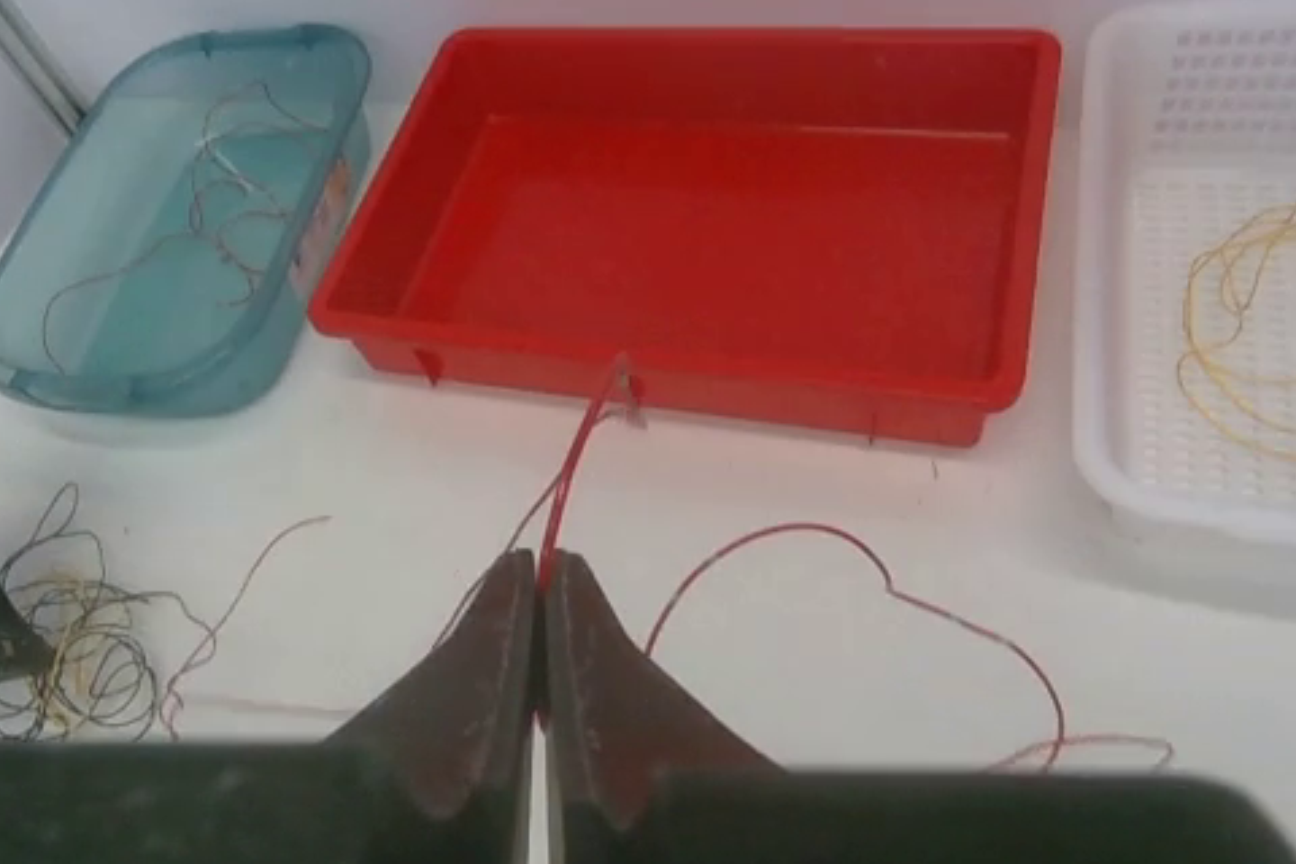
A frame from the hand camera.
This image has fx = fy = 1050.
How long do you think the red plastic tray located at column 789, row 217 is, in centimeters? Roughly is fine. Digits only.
44
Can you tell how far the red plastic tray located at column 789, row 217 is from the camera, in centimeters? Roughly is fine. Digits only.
74
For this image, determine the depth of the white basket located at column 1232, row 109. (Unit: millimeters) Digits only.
653
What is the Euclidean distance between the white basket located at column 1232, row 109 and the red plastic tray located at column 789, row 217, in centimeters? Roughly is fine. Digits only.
28
